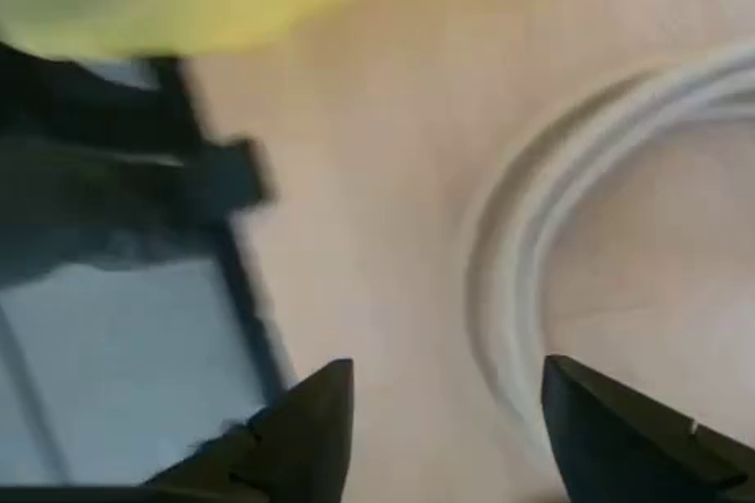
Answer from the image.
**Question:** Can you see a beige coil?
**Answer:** yes

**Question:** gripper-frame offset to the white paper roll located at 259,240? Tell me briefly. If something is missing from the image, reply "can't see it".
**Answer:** can't see it

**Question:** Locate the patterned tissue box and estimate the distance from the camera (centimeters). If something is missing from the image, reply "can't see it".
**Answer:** can't see it

